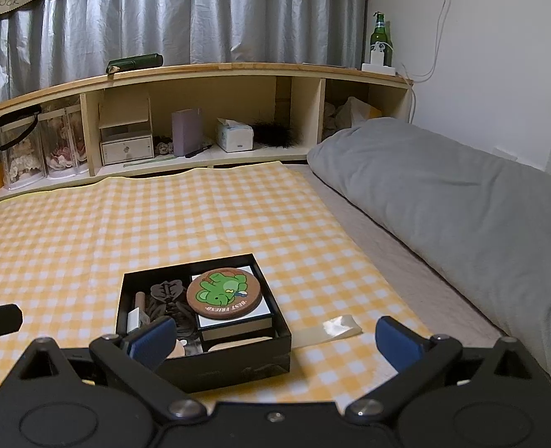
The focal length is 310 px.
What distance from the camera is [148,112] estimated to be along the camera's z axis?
848 mm

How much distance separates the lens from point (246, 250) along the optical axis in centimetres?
57.2

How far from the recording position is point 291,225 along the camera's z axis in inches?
25.64

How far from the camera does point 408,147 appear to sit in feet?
2.398

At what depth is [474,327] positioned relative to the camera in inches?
15.57

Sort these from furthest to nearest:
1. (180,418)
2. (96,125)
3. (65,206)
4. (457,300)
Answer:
(96,125) > (65,206) > (457,300) > (180,418)

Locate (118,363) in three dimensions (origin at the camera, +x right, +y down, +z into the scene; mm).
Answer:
(-41, 35, 66)

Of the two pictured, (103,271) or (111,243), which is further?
(111,243)

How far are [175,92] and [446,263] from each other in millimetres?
948

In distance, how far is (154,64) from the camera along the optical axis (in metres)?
0.771

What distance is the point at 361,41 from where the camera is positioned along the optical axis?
1.126 m

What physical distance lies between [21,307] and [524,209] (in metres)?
0.912

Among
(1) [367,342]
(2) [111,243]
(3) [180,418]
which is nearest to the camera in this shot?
(3) [180,418]

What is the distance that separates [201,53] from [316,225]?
793 millimetres

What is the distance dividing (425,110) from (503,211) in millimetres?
583

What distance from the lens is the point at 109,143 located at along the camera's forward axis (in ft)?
2.748

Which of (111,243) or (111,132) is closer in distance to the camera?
(111,243)

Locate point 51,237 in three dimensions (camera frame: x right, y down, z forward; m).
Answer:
(-0.497, 0.023, 0.556)

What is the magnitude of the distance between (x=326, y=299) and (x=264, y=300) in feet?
0.407

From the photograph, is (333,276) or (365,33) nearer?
(333,276)

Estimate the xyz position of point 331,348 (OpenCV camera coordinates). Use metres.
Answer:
(0.072, 0.160, 0.372)

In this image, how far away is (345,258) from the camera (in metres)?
0.558

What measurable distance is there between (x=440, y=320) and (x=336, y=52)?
1.112 m
